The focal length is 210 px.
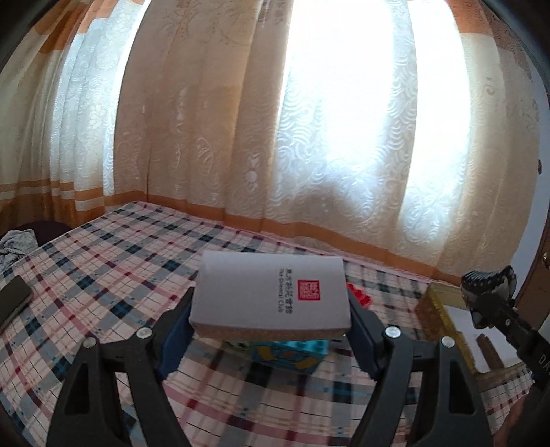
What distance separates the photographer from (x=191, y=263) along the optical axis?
297 millimetres

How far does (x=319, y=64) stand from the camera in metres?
0.278

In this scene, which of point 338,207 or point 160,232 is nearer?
point 160,232

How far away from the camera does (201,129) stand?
0.377 m

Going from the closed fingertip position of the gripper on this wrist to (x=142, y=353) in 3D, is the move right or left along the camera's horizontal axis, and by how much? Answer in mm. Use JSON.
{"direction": "left", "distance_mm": 46}

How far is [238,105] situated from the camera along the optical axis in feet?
1.116

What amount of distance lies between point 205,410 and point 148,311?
0.128 m

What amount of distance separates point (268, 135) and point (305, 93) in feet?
0.336

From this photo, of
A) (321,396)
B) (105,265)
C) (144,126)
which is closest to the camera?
(321,396)

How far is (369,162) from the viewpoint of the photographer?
33.9 cm

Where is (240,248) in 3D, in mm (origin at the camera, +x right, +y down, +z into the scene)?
(-50, 24, 366)

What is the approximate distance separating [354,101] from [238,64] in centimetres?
23.4

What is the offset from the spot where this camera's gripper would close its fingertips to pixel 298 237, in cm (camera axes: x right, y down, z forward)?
(6.3, -3.0, 31.1)

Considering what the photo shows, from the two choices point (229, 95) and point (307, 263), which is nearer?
point (307, 263)

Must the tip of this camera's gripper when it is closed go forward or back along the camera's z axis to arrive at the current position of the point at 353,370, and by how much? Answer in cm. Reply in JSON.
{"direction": "forward", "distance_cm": 4.3}

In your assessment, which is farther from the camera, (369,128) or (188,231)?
(188,231)

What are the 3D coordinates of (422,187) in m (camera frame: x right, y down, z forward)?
(0.296, -0.093, 0.319)

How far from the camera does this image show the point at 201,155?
1.312 feet

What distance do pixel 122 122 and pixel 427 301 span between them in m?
0.725

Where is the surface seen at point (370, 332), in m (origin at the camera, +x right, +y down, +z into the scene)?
(0.041, 0.040, 0.072)

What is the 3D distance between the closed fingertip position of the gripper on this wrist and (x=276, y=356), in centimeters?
8.1

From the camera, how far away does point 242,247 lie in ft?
1.225

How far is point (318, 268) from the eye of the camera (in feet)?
0.344

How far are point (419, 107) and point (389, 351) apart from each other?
1.361 feet

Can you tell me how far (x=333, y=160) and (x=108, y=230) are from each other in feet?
1.532

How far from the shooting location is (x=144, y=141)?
0.405 m

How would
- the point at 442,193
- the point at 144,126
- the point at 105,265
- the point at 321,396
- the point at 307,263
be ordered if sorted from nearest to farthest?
the point at 307,263
the point at 321,396
the point at 105,265
the point at 442,193
the point at 144,126
